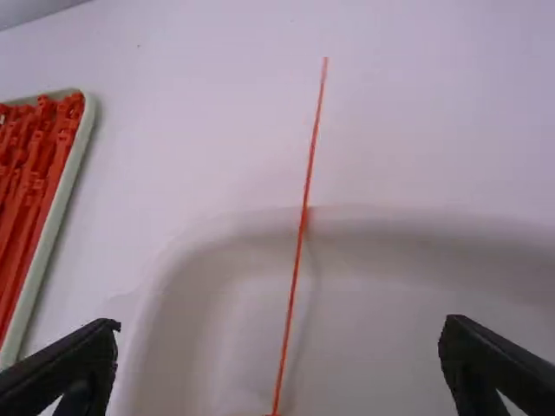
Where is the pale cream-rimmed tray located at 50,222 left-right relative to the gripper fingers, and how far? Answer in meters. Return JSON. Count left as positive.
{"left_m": 0.165}
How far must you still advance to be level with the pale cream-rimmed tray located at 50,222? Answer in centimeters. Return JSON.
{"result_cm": 14.3}
